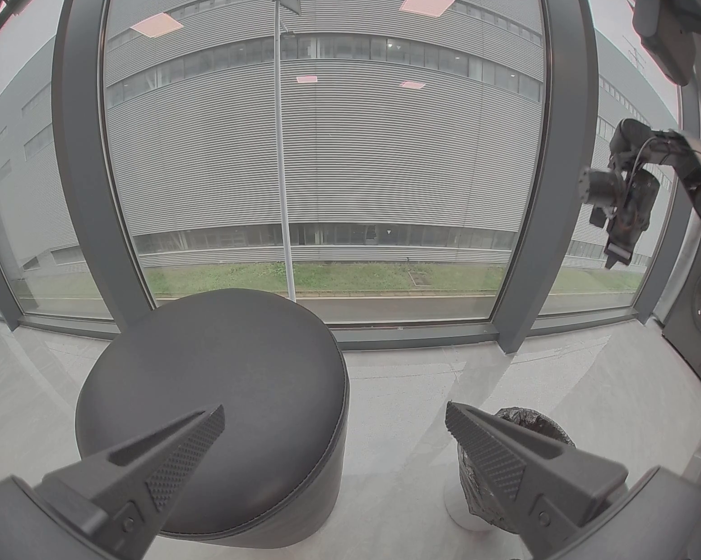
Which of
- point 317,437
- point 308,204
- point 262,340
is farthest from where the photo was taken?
point 308,204

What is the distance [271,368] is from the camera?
0.742ft

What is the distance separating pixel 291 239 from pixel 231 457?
66.1 cm

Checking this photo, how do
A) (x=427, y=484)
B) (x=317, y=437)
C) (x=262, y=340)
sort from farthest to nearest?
1. (x=427, y=484)
2. (x=262, y=340)
3. (x=317, y=437)

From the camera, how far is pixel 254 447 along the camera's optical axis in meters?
0.148

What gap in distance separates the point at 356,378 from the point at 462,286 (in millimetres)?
506

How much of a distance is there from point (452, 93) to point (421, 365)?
85.2 cm

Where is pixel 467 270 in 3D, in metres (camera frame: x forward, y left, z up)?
(0.798, -0.421, 0.036)

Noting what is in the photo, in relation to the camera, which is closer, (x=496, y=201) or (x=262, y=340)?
(x=262, y=340)

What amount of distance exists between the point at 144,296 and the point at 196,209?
0.408 m

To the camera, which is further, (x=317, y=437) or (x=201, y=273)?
(x=201, y=273)

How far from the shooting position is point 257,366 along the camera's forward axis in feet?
0.747

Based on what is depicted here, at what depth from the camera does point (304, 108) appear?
0.513m

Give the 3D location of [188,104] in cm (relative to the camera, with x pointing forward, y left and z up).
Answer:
(45.2, 42.6, 48.4)

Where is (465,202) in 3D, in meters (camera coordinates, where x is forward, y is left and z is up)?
(0.673, -0.357, 0.241)

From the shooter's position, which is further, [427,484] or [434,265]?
[434,265]

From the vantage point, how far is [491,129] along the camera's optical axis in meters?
0.561

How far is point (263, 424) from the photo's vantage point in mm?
171

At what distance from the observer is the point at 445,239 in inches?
28.83

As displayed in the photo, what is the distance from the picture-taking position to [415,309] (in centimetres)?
86.5

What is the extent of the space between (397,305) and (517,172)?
613mm

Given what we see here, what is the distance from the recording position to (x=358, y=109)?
20.73 inches

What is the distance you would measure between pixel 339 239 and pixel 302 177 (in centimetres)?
21.1
